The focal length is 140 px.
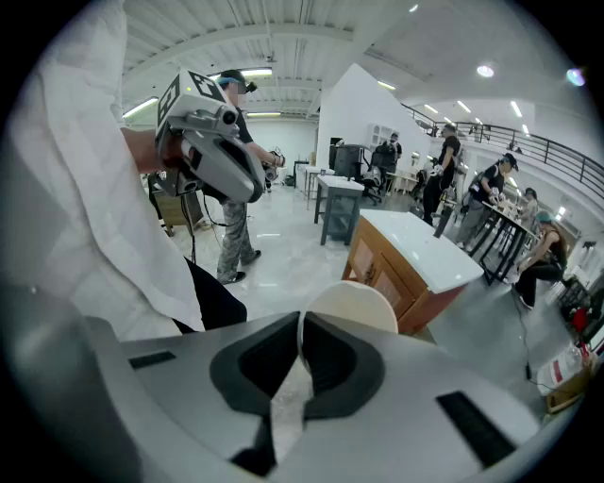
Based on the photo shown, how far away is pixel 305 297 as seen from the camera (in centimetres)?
115.1

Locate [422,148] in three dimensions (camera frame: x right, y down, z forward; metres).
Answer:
(4.122, -3.209, 3.571)

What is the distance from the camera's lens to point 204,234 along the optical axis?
1.778 meters

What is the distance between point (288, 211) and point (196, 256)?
5.381 ft

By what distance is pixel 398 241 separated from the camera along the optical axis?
21.38 inches

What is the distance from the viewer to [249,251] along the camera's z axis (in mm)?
1359

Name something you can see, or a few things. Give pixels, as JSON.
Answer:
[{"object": "cup", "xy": [355, 304]}, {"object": "counter", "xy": [425, 250]}]

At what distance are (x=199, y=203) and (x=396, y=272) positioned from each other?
2.442 m

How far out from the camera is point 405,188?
3.960 metres

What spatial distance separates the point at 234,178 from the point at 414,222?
3.200ft

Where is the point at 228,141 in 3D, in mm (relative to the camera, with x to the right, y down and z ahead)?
(-94, -125, 146)

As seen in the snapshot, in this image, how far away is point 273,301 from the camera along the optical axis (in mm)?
1098

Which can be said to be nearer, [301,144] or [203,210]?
[203,210]

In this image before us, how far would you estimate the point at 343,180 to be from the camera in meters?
1.672

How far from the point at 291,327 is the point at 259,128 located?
5.652 meters

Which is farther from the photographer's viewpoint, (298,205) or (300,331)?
(298,205)

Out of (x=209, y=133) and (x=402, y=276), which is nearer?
(x=209, y=133)

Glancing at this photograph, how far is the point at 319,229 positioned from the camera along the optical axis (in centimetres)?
209.2
